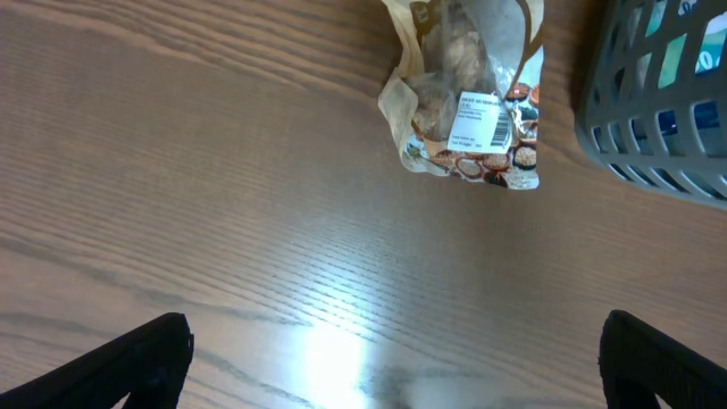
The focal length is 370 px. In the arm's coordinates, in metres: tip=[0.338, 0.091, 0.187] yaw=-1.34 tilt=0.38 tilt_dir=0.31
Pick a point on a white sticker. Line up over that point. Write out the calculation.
White sticker: at (481, 135)
Spot straight below the gripper: (373, 228)
Offset right in the picture ≈ 0.075 m
Offset up in the picture ≈ 0.070 m
Picture right, in the arm's axes = (cos(yaw), sin(yaw)) = (cos(-1.34), sin(-1.34)) = (0.229, -0.973)
Picture up, in the arm's axes = (-sin(yaw), cos(yaw)) = (0.973, 0.229)
Move = offset right × picture right + offset up × picture up = 0.075 × (0.229, -0.973) + 0.070 × (0.973, 0.229) = (0.085, -0.057) m
Goal = tip + move = (0.338, 0.091) + (0.085, -0.057) = (0.423, 0.034) m
Distance to move = √(0.085² + (-0.057)²) = 0.102 m
Lined up before moving (within 0.02 m)? 0.102 ≥ 0.02, so no
